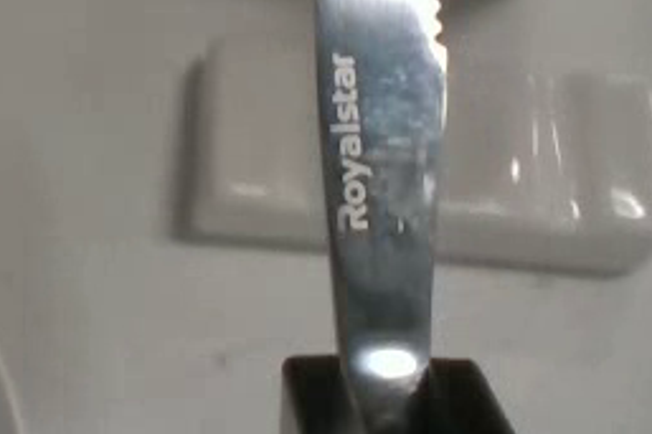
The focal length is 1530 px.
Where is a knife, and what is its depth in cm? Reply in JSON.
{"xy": [384, 62], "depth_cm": 18.1}
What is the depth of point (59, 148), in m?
0.35
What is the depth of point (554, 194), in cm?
33.7
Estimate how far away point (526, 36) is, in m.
0.37
